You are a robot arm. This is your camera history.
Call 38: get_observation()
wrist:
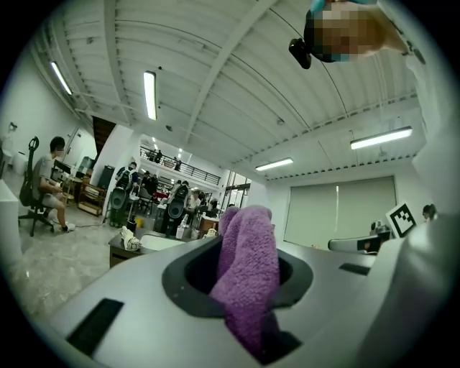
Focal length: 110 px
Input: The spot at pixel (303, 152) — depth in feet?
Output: 7.9 ft
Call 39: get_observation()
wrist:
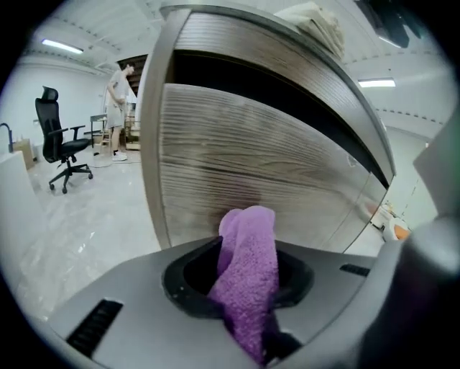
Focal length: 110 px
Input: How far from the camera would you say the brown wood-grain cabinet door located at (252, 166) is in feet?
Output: 0.4 ft
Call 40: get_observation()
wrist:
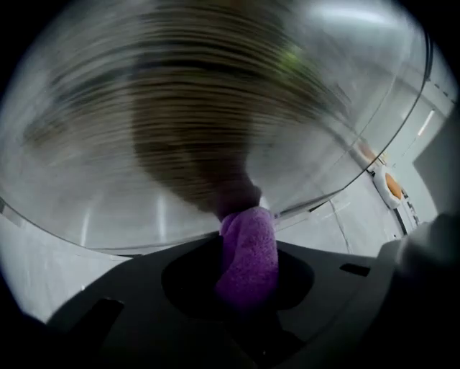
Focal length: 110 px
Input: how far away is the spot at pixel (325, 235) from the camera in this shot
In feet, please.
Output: 1.4 ft
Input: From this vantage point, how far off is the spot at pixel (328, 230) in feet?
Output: 1.5 ft
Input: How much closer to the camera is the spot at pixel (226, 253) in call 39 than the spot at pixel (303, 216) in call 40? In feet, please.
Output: 1.2 ft
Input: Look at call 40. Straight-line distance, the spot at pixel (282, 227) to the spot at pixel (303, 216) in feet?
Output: 0.5 ft
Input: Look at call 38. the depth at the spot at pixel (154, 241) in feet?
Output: 2.4 ft
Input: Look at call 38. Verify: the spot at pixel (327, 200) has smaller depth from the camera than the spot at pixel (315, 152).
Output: No
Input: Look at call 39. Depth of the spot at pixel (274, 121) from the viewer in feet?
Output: 0.3 ft
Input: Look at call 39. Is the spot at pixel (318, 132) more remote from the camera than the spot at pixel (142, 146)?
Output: Yes
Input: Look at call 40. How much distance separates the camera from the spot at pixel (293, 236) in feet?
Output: 1.3 ft
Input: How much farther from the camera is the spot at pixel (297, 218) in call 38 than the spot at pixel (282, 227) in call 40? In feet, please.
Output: 10.3 ft
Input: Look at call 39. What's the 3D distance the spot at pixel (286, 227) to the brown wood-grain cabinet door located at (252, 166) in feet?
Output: 0.4 ft
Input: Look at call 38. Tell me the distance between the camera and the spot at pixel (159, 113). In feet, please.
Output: 6.9 ft
